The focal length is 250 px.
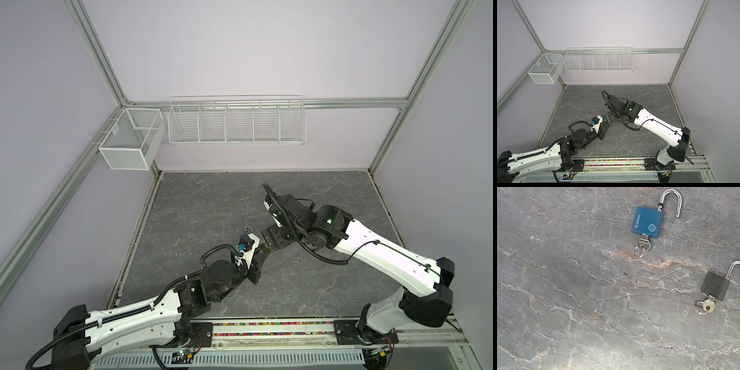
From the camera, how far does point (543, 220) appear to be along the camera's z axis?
0.391 metres

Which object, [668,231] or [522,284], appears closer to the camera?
[668,231]

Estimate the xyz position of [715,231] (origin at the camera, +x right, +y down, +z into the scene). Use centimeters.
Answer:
(13.8, -6.3, 33.7)

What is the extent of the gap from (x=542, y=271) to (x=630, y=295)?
0.127 m

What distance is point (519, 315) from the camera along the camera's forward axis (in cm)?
38.3

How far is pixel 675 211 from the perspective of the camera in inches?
13.86

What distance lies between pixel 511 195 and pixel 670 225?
0.771ft

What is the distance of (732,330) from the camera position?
1.047 feet

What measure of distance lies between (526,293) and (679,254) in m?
0.216

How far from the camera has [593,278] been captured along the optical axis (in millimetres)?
367

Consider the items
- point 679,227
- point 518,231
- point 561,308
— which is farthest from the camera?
point 518,231

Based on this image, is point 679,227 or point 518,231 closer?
point 679,227

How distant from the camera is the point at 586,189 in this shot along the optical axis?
384 millimetres

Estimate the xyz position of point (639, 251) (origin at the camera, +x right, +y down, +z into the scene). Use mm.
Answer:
(32, -37, 357)

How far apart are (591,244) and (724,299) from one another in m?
0.199

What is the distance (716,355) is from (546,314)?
0.234 metres

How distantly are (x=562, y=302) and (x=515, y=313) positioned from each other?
65 millimetres

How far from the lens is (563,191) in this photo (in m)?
0.390

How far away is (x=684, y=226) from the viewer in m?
0.347

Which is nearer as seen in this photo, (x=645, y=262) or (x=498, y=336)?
(x=645, y=262)

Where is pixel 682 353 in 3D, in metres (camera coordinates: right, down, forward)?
(0.086, 0.093, 0.331)

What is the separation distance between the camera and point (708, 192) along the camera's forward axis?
1.130 ft

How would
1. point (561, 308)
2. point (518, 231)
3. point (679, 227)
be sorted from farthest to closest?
1. point (518, 231)
2. point (561, 308)
3. point (679, 227)
